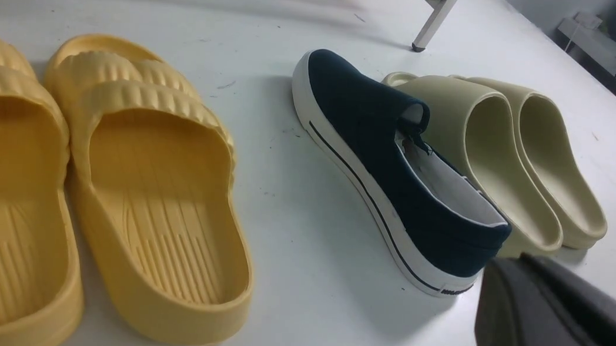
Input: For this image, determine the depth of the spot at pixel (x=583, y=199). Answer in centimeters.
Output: Looks like 55.5 cm.
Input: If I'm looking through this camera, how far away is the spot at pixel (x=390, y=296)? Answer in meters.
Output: About 0.377 m from the camera.
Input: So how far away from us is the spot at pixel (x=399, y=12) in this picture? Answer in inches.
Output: The depth is 31.5 in.
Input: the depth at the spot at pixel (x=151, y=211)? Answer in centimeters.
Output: 32.3 cm from the camera.
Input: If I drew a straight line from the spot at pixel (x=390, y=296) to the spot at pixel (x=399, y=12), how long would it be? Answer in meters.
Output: Somewhere around 0.544 m.
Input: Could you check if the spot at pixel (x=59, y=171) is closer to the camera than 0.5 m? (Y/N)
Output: Y
